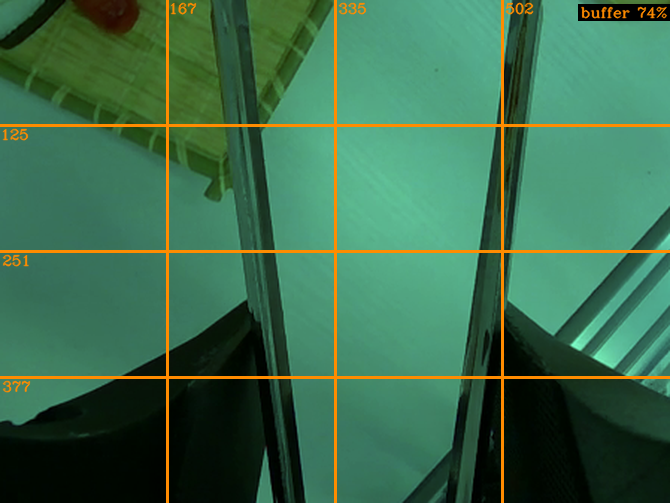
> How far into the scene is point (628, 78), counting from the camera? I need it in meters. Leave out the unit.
0.331
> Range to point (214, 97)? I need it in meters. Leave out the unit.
0.291
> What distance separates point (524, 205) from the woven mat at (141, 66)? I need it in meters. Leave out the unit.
0.224
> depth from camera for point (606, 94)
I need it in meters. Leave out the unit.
0.331
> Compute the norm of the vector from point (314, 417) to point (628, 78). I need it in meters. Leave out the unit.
0.276
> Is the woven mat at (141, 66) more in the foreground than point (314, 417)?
Yes.
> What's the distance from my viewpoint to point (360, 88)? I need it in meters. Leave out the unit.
0.309
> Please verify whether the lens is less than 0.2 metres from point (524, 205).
No.
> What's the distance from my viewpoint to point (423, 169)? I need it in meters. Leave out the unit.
0.326
